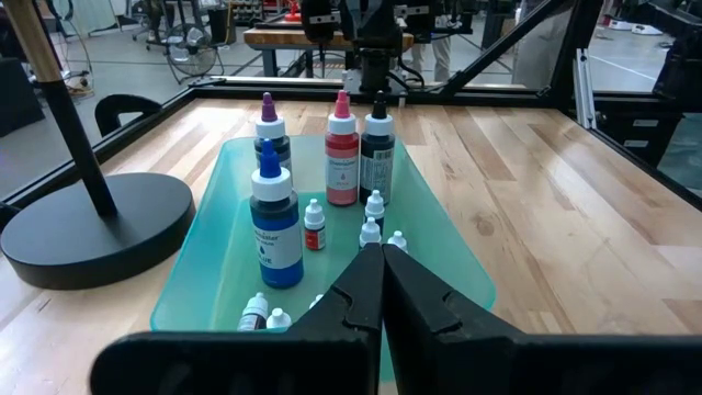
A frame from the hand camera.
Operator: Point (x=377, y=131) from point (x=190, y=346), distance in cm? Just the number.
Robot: 34.1
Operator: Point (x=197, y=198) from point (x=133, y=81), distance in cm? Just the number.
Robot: 356.0
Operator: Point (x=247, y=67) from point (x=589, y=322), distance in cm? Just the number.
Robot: 374.9
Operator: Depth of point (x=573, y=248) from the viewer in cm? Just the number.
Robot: 33.3
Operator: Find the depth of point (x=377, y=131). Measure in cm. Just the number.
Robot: 36.2
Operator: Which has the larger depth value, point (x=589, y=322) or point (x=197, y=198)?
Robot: point (x=197, y=198)
